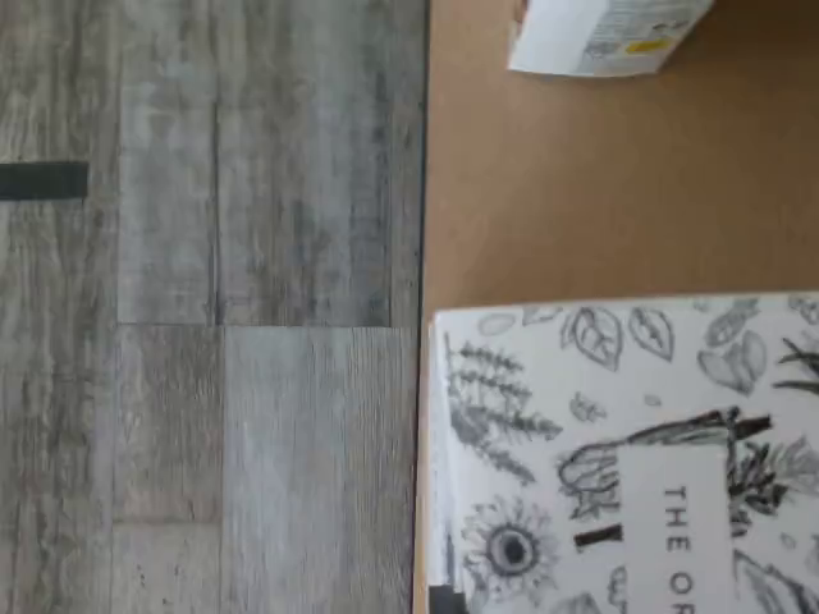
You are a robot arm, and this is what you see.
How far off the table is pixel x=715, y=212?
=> approximately 0.0 centimetres
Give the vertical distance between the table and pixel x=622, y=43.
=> approximately 4.1 centimetres
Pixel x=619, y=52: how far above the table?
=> approximately 3.1 centimetres
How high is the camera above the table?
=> approximately 30.7 centimetres
